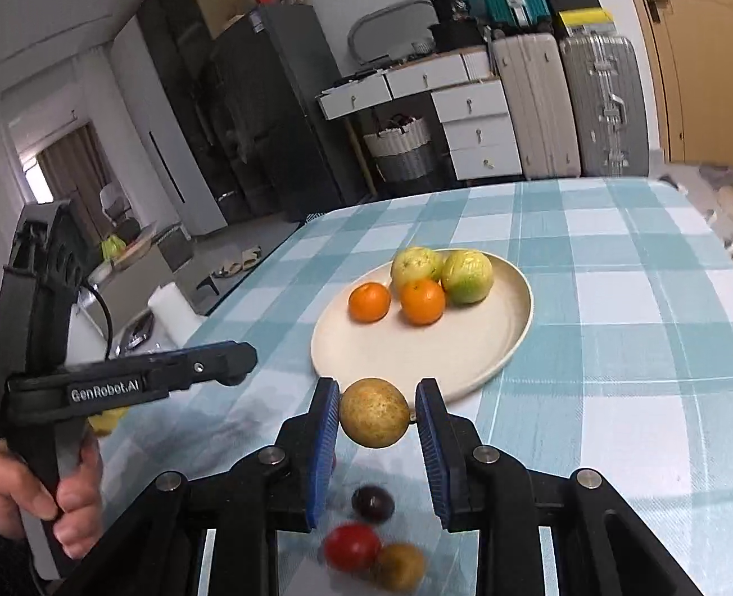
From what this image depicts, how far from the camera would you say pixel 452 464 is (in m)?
0.073

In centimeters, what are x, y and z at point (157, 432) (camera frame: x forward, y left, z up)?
(32.0, 24.1, -15.1)

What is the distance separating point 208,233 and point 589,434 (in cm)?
336.9

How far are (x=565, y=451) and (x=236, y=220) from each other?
2994 millimetres

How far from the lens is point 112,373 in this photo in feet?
0.385

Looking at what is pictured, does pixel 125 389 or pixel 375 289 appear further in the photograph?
pixel 375 289

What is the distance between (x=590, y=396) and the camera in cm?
19.1

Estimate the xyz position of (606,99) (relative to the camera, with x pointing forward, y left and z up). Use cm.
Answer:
(101.1, -100.3, 84.8)

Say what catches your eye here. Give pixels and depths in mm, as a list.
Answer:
- tan fruit (374, 412): 111 mm

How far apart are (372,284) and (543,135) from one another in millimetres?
1441

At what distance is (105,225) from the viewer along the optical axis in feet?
11.019

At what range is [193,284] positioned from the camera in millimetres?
1651

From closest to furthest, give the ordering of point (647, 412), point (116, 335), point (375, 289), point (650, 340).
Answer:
point (647, 412), point (650, 340), point (375, 289), point (116, 335)

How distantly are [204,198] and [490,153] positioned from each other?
7.804 feet

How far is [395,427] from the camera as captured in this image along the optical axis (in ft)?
0.363

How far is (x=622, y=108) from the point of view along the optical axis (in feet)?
3.252

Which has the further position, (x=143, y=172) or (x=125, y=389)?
(x=143, y=172)

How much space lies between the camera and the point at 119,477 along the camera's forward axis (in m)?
0.275
